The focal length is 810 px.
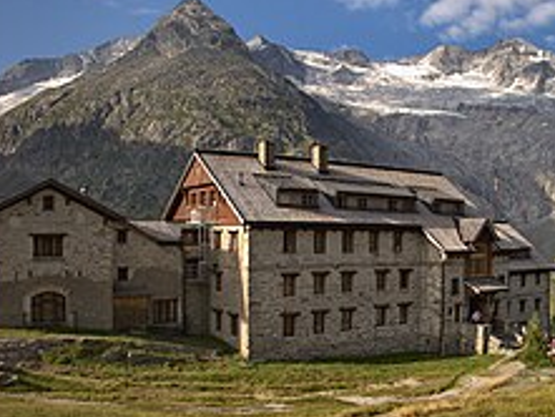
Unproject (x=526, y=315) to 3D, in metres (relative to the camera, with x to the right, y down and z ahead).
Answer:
(21.55, 9.31, 72.75)

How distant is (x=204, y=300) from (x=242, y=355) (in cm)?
597

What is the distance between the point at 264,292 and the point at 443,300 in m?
15.9

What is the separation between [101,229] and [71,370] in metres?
12.7

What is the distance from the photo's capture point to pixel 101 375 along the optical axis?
38614 mm

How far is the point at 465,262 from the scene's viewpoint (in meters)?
63.4

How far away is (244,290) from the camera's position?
166 ft

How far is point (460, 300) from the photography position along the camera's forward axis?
6184 centimetres

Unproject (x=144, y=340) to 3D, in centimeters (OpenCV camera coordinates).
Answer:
(-776, 765, 4680)

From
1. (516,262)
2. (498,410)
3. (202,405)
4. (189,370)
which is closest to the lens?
(498,410)

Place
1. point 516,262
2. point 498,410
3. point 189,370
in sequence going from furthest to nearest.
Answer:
point 516,262, point 189,370, point 498,410

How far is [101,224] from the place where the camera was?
5009 cm

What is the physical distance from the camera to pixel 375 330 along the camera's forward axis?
5750cm

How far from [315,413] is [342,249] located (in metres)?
25.2

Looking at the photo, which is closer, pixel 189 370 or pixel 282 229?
pixel 189 370

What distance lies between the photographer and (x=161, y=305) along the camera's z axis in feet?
175

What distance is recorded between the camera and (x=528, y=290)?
7242cm

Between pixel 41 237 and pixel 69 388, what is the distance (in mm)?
15930

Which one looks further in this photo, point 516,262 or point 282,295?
point 516,262

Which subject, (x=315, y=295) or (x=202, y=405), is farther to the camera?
(x=315, y=295)

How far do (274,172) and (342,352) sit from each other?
13.2 m

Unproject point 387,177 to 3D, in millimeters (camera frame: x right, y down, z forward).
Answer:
(8714, -2500, 65676)

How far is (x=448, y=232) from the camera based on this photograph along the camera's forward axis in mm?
62138
